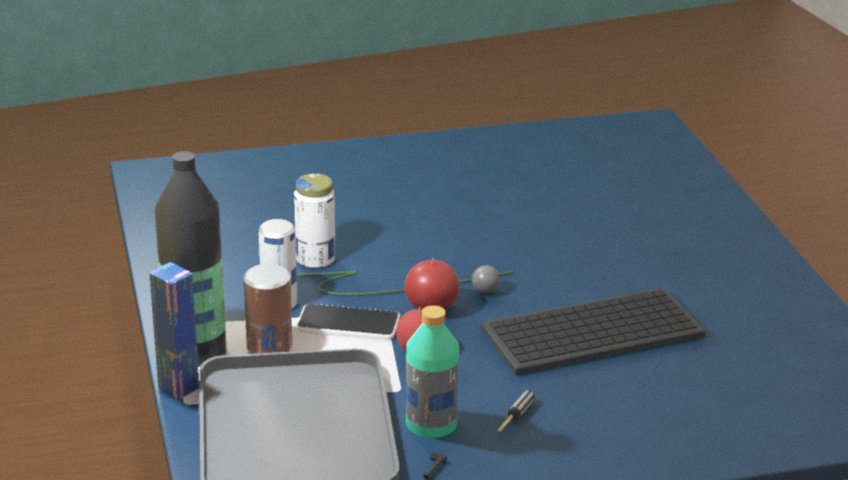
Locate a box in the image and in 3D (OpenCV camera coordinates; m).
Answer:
(174, 330), at (-0.334, 0.121, 2.284)

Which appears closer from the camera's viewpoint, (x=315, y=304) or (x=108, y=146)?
(x=315, y=304)

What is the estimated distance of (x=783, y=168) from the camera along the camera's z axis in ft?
14.926

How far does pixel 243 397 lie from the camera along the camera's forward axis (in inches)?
92.16

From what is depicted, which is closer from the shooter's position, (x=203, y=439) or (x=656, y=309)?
(x=203, y=439)

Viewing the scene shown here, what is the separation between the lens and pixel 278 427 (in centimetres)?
228.0

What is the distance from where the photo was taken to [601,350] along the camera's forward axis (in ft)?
7.995

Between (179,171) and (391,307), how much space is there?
43.2 centimetres

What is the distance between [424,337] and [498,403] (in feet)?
0.622

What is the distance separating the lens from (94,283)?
3983mm

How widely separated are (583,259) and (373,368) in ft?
1.498

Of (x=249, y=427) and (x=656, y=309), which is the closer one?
(x=249, y=427)

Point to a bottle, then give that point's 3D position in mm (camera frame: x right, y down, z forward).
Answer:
(194,249), at (-312, 13, 2319)

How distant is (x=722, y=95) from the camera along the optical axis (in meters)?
4.959

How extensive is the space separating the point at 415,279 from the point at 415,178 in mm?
451

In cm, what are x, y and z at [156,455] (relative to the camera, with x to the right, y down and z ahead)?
(-53.4, 43.0, 340.0)

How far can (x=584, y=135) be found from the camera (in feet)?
10.132

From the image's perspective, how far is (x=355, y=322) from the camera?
2504 millimetres

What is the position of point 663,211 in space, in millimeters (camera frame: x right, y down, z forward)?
(399, -47, 2836)
